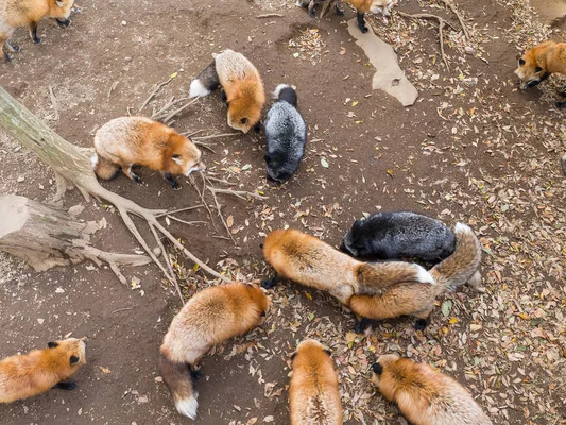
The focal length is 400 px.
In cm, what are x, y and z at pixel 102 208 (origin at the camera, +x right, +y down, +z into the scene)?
(-269, -5, 596)

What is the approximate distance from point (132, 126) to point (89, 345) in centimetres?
312

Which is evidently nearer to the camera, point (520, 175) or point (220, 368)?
point (220, 368)

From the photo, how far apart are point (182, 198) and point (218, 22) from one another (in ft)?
14.4

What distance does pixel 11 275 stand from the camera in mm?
5509

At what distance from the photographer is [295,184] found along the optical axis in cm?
684

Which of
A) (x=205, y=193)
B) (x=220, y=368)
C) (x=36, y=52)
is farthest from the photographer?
(x=36, y=52)

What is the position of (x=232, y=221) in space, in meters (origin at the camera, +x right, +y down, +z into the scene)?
(-0.81, 0.14, 6.33)

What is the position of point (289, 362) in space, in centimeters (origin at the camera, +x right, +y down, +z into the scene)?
(9, 200, 531)

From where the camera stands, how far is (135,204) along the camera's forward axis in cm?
600

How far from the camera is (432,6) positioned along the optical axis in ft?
30.7

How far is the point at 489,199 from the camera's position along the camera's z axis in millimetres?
6874

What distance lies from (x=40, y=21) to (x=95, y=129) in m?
3.52

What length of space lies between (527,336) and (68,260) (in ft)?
21.6

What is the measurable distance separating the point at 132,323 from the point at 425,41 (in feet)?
26.7

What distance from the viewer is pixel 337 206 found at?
6.71 m

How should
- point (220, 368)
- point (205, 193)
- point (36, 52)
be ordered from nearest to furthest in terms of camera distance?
1. point (220, 368)
2. point (205, 193)
3. point (36, 52)

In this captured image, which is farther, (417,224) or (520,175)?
(520,175)

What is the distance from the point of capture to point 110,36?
8123 mm

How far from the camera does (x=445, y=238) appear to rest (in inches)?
233

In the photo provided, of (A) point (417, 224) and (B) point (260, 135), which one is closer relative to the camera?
(A) point (417, 224)

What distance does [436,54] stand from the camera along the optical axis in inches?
339

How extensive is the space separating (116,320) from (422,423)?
408cm
